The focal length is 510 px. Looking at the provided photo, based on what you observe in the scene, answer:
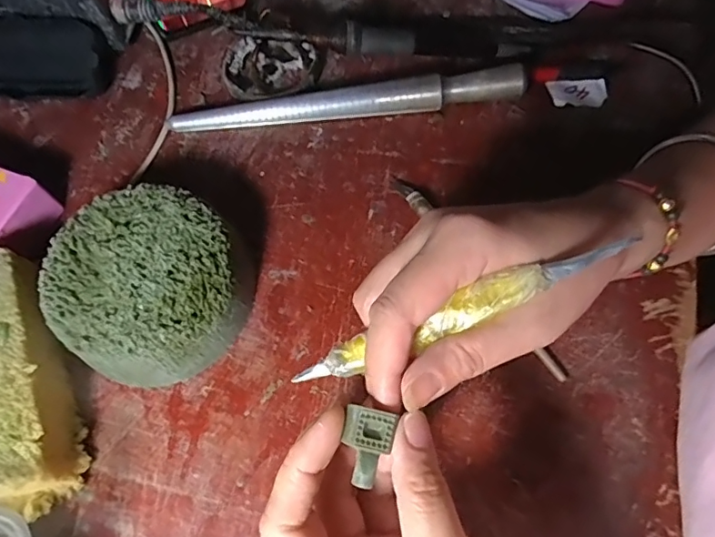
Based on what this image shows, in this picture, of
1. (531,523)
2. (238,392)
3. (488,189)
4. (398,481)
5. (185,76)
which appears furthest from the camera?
(185,76)

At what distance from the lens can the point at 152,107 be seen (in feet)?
1.19

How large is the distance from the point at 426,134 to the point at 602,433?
0.21 meters

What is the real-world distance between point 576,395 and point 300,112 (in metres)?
0.24

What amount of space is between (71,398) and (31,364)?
0.127ft

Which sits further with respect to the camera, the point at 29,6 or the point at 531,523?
the point at 29,6

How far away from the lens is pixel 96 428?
0.28 m

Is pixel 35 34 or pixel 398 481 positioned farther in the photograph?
pixel 35 34

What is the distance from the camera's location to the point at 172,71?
37.6 centimetres

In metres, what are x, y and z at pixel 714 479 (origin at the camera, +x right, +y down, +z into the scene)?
(0.145, 0.085, 0.205)

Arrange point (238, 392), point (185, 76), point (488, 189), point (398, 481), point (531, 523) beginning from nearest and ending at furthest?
1. point (398, 481)
2. point (531, 523)
3. point (238, 392)
4. point (488, 189)
5. point (185, 76)

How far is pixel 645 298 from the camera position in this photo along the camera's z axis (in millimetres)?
299

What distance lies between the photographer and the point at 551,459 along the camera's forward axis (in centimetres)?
26.4

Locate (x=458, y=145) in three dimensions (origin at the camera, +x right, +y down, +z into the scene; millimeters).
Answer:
(69, -84, 347)

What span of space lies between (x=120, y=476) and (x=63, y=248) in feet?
0.41

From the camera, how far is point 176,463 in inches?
10.53

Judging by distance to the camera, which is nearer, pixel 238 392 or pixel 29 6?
pixel 238 392

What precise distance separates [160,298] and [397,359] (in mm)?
134

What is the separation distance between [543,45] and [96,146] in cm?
33.1

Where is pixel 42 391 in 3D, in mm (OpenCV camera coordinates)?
(-160, 63, 257)

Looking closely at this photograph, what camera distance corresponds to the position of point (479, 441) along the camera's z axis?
0.27 metres

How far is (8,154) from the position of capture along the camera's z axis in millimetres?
350

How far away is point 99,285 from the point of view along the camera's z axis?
264 millimetres
